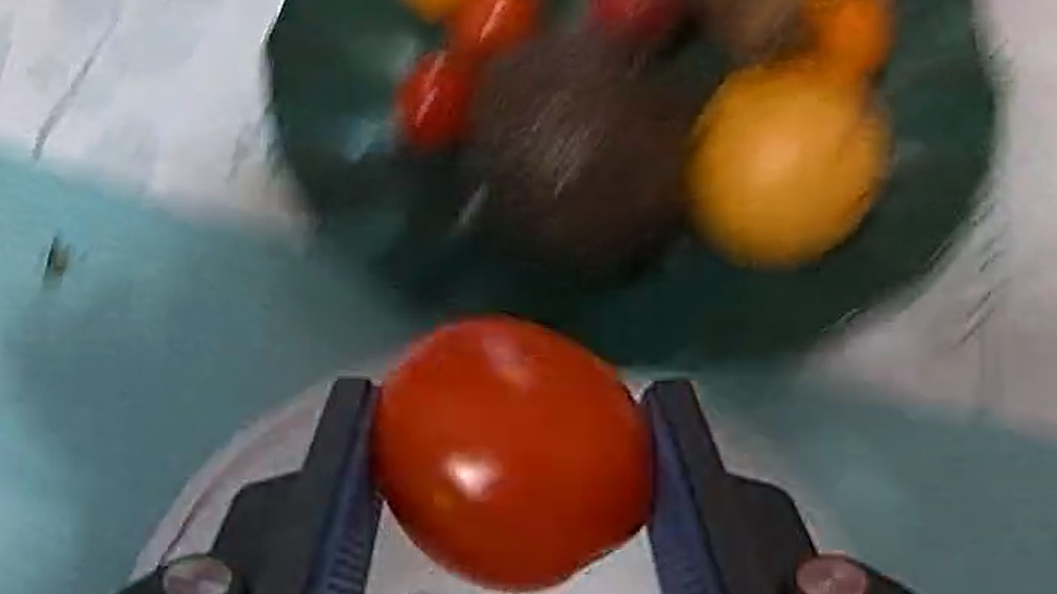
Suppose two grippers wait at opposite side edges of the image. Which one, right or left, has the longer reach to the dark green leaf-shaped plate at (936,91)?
Left.
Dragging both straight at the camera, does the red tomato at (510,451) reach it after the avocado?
No.
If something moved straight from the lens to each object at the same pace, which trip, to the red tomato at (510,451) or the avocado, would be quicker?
The red tomato.
